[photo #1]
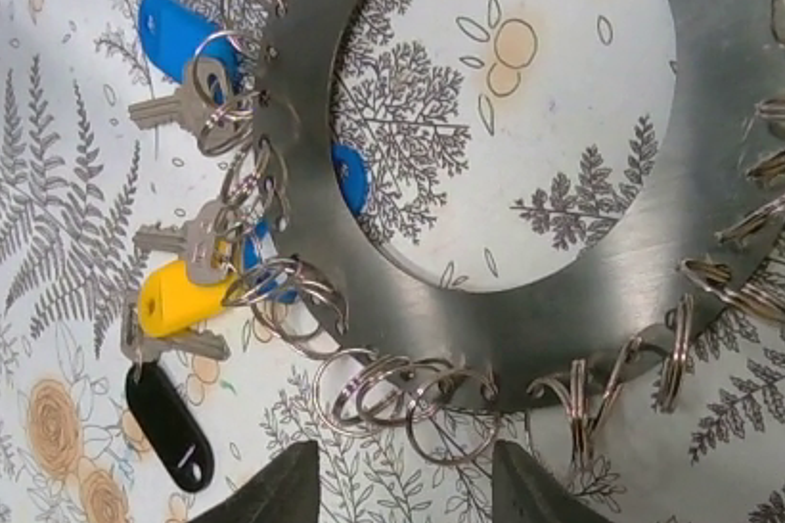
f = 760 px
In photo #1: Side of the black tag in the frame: left.
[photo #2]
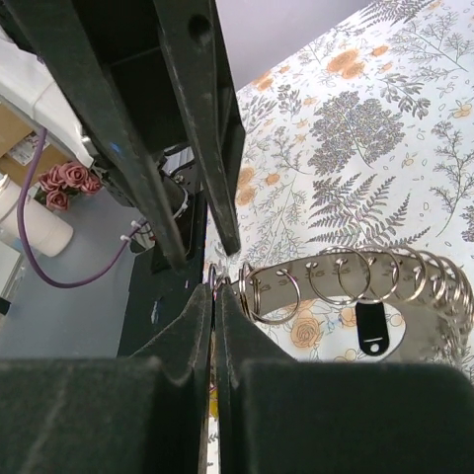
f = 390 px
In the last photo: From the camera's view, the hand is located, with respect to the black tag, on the left.
